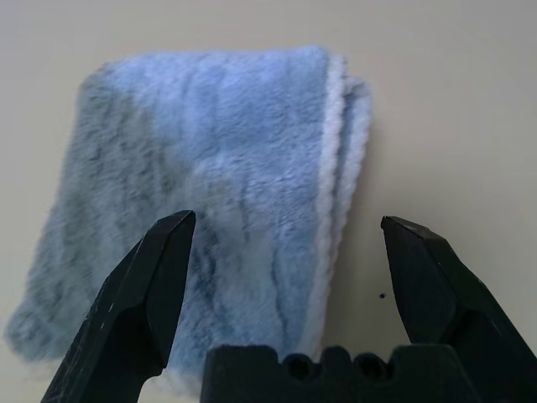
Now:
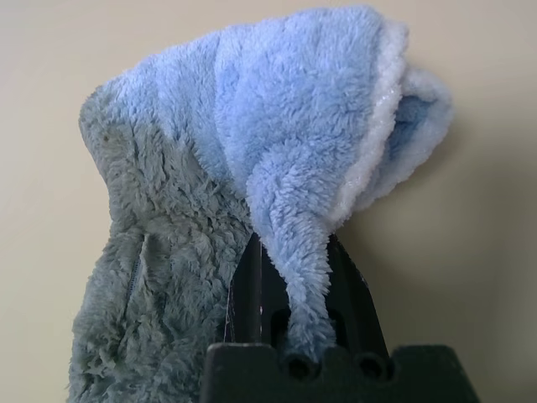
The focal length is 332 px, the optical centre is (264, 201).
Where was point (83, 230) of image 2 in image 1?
out of view
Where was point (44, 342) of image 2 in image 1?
out of view
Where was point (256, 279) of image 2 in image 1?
on the gripper
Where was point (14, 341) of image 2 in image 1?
out of view
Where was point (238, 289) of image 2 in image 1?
on the gripper
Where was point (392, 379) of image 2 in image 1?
on the gripper
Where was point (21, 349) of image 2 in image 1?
out of view
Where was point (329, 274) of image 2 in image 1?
on the gripper
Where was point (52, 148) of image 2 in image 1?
out of view
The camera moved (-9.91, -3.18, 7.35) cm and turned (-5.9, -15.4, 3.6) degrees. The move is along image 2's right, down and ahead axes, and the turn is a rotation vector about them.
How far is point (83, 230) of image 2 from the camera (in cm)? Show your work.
In image 1: out of view, so can't triangulate
Depth ≈ 17.2 cm
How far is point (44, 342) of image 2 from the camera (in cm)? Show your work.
In image 1: out of view, so can't triangulate
Depth ≈ 16.4 cm
